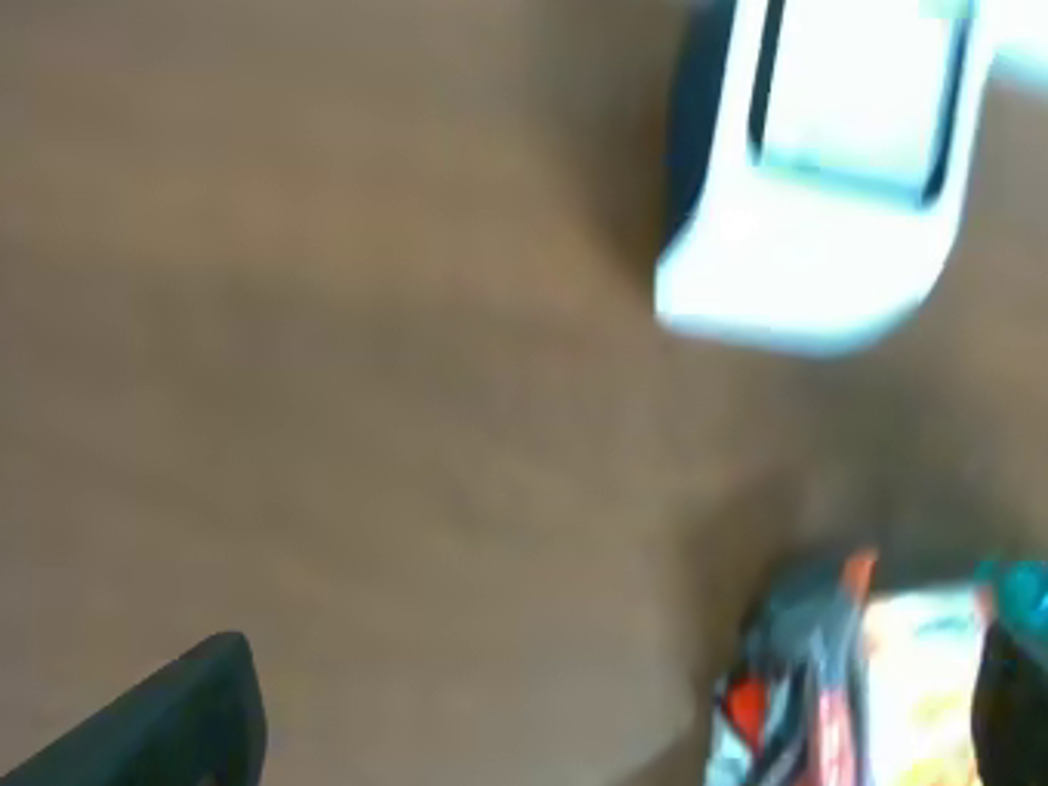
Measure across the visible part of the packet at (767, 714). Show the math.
True size ~ 4.9 cm
Endpoints: (709, 714), (863, 715)
Size in pixels = sqrt((863 - 709)**2 + (715 - 714)**2) = 154 px
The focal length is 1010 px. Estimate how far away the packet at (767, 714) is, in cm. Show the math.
Depth = focal length * true size / size in pixels = 1010 * 4.9 / 154 = 32.1 cm
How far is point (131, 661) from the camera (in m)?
0.274
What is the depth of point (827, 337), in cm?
37.5
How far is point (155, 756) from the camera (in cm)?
7.4
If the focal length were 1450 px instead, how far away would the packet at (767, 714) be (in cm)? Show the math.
Depth = focal length * true size / size in pixels = 1450 * 4.9 / 154 = 46.1 cm
